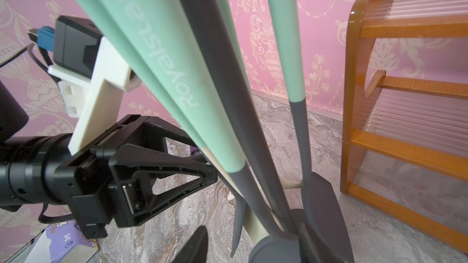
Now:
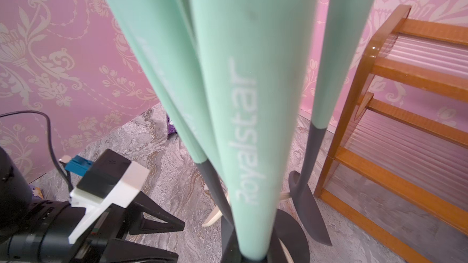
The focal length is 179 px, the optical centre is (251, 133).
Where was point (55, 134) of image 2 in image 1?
hidden
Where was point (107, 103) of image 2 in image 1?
hidden
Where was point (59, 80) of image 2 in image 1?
hidden
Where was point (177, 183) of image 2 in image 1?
[202, 197]
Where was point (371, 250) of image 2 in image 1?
[419, 244]
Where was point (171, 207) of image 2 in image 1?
[198, 220]
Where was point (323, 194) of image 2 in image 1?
[351, 188]
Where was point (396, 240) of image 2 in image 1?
[449, 229]
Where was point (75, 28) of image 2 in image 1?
hidden
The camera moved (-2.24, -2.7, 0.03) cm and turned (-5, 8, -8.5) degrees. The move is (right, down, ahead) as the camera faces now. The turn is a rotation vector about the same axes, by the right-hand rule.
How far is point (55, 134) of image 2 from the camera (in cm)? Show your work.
Same point in image 1: hidden, so can't triangulate
Depth by eye ≈ 53.1 cm
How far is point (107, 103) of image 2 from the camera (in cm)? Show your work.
Same point in image 1: hidden, so can't triangulate
Depth by eye ≈ 58.9 cm
